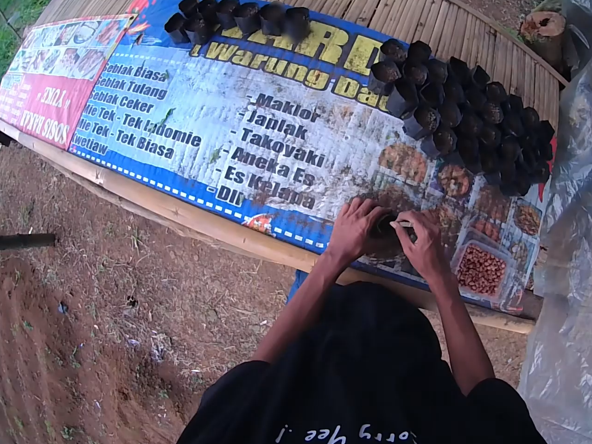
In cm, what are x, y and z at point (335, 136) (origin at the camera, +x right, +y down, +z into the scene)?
(8.2, -18.5, 59.2)

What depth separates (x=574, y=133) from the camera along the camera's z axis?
0.560 metres

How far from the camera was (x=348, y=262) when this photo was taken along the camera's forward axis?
1.677ft

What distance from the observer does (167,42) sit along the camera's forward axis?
0.621 meters

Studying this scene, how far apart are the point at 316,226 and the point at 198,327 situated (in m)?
1.165

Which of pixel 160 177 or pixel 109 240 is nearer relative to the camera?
pixel 160 177

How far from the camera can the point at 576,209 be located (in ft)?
2.129

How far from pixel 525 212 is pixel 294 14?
0.780m

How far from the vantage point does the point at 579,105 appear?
0.499 m

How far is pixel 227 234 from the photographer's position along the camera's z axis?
61.6 centimetres

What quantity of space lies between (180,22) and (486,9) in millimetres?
2481

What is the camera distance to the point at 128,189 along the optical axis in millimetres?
618

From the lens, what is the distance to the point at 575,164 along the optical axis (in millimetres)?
600

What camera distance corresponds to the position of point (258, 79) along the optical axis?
60.1 cm

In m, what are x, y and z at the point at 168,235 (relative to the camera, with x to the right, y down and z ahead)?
(-0.694, 0.071, 1.433)

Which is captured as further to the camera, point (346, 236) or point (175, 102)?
point (175, 102)

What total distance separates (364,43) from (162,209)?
62.4 cm

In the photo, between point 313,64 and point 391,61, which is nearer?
point 391,61

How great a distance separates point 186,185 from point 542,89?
1067 millimetres

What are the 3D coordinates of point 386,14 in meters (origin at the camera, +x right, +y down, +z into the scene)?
(0.217, -0.563, 0.588)

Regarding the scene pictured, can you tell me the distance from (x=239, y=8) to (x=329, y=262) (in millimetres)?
635
